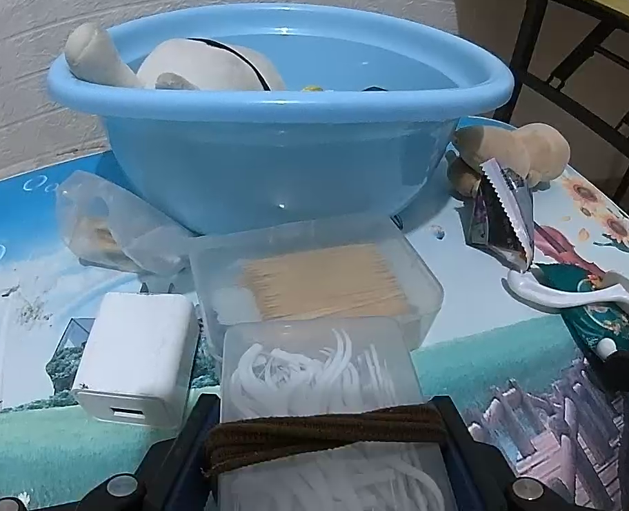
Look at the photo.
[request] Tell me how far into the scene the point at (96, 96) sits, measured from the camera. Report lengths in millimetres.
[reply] 128 millimetres
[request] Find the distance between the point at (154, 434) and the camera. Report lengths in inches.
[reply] 5.3 inches
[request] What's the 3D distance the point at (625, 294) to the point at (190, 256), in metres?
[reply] 0.217 metres
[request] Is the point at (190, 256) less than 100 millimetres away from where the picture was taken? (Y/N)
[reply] N
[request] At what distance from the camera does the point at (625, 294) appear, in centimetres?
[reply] 17.9 centimetres
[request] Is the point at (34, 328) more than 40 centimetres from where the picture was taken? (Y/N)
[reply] N
